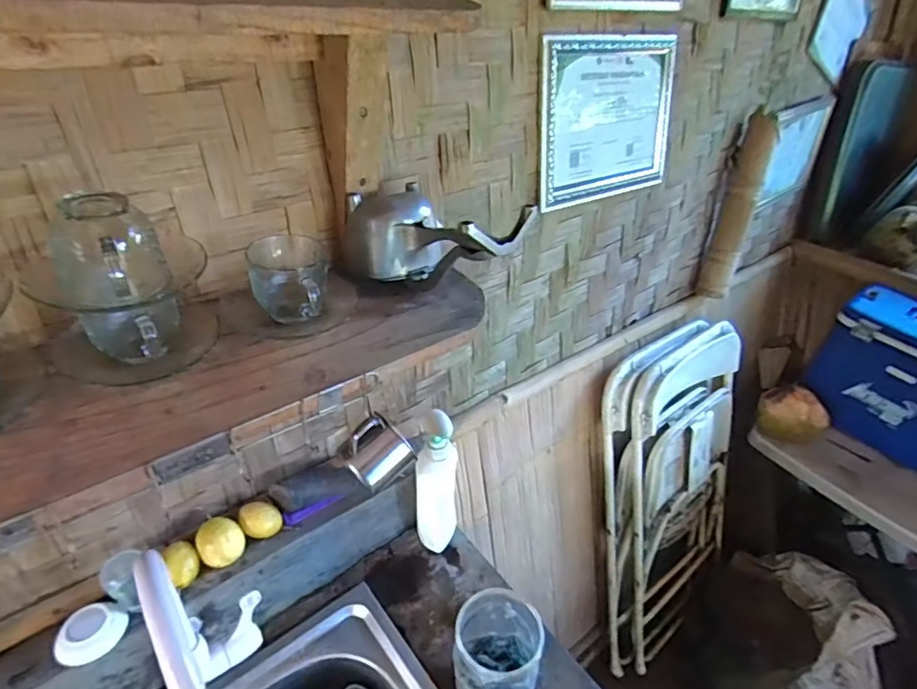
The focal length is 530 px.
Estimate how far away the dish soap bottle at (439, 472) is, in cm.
78.0
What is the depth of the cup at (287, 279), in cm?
55.1
